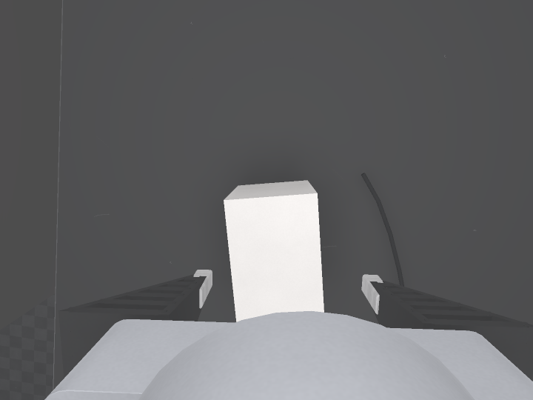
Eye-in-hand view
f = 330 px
How far away from the fingertips is the block? A rough figure will do.

Around 1 in.

How far away from the fingertips is pixel (246, 187)? A rough figure will do.

Around 3 in.

How far away from the fingertips is pixel (117, 52)? A rough figure will do.

Around 8 in.

How far away from the fingertips is pixel (319, 73)? A rough figure will do.

Around 6 in.

